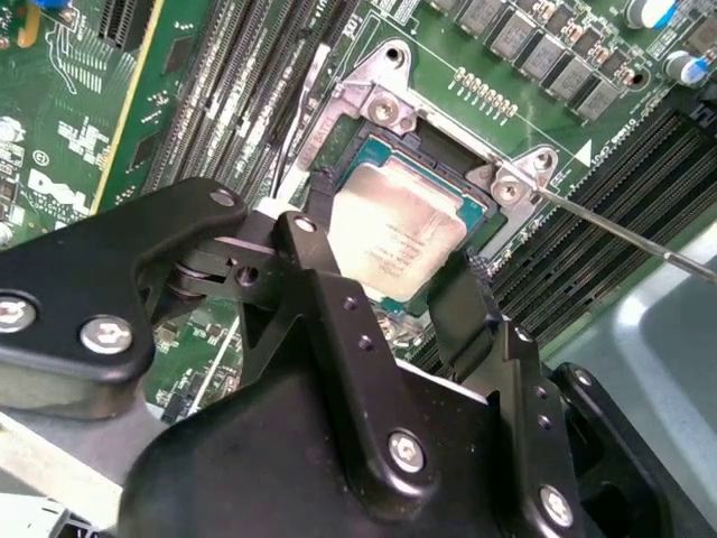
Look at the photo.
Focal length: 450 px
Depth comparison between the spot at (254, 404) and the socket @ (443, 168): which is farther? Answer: The socket @ (443, 168)
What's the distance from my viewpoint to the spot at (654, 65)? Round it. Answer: 0.12 metres
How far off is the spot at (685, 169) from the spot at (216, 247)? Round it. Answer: 0.14 metres
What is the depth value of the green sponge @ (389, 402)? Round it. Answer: I can't see the green sponge here.
